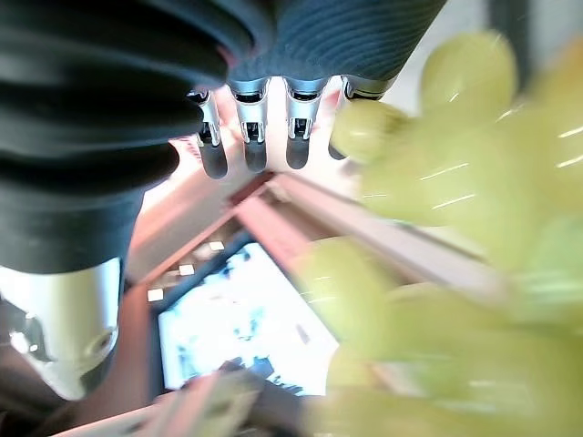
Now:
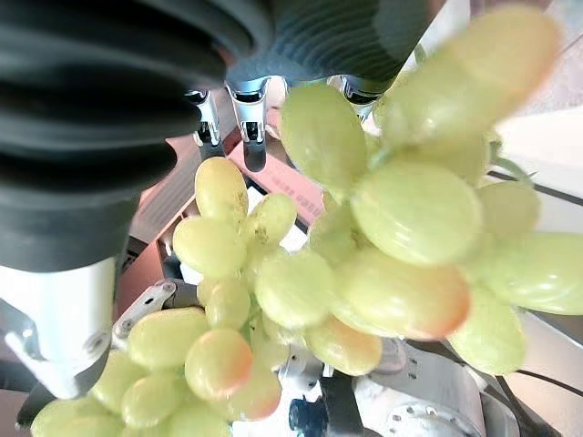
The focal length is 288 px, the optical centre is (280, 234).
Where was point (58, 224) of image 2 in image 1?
on the gripper
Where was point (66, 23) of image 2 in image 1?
on the gripper
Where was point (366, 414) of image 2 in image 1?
out of view
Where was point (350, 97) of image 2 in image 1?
on the gripper
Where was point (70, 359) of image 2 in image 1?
on the gripper
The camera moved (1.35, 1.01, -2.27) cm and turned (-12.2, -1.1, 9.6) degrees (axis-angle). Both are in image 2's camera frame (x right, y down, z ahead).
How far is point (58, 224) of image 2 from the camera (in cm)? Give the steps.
Same point in image 1: it moves with the camera, so can't triangulate
Depth ≈ 5.3 cm
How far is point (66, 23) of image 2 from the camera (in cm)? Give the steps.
Same point in image 1: it moves with the camera, so can't triangulate
Depth ≈ 3.9 cm
